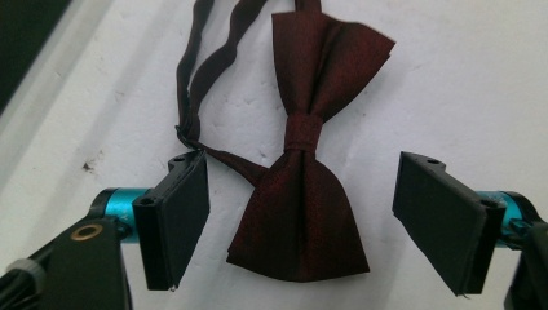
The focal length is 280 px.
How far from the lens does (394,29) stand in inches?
5.82

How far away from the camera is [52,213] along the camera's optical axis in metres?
0.137

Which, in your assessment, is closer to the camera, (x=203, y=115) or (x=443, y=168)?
(x=443, y=168)

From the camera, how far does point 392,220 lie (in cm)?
12.6

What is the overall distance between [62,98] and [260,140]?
11.1 cm

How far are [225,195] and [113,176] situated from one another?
0.058 m

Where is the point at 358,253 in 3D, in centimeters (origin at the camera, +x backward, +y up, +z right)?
(-11.6, -4.1, 3.5)

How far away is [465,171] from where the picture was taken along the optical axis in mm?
129

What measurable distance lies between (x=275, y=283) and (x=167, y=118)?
0.317 ft

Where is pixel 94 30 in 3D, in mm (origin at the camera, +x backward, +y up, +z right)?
(-160, 72, -103)

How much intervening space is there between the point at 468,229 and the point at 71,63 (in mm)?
196

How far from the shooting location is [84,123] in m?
0.147

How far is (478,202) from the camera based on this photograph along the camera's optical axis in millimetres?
66

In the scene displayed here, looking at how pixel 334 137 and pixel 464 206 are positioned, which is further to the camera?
pixel 334 137

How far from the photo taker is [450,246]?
73mm

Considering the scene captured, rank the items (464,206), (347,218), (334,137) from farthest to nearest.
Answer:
1. (334,137)
2. (347,218)
3. (464,206)

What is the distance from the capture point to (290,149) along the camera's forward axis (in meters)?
0.116
